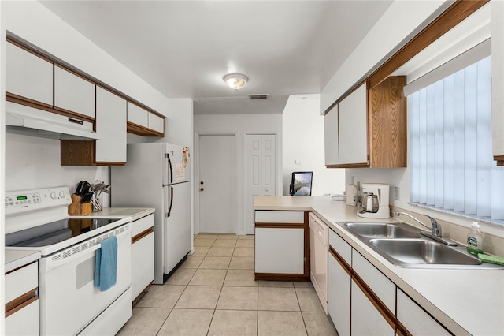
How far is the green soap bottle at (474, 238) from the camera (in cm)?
114.9
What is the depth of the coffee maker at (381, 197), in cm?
198.8
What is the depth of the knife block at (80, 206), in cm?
211.5
